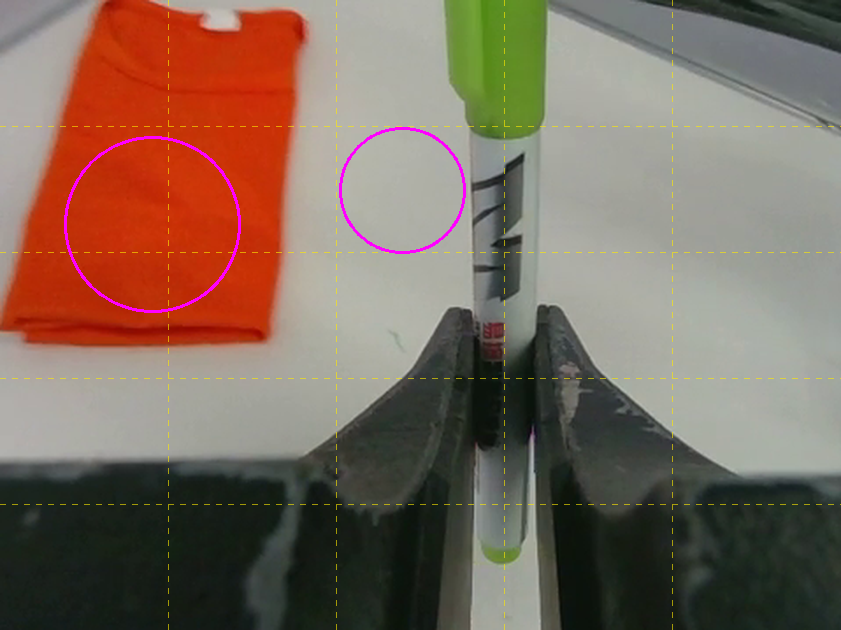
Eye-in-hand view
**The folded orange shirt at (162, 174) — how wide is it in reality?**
15cm

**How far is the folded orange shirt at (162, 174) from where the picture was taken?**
51cm

